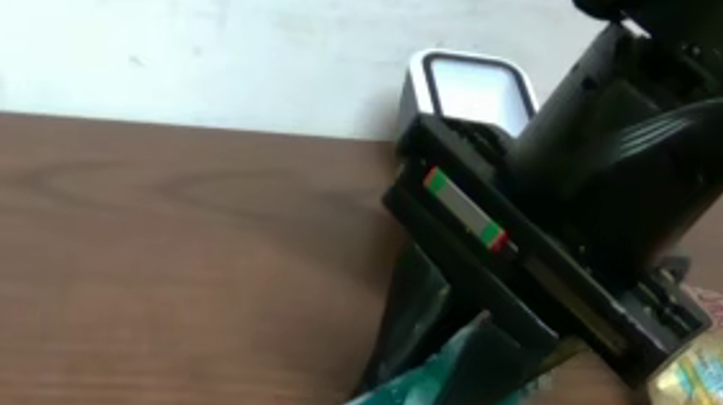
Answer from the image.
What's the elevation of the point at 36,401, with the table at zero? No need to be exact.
0 cm
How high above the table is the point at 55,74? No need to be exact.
3 cm
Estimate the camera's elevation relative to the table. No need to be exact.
25 cm
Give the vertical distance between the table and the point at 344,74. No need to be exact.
5 cm
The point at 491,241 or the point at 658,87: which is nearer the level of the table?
the point at 491,241
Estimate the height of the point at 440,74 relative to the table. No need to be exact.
8 cm
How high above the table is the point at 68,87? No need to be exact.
2 cm
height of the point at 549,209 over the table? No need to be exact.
15 cm
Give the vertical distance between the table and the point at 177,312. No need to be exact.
0 cm
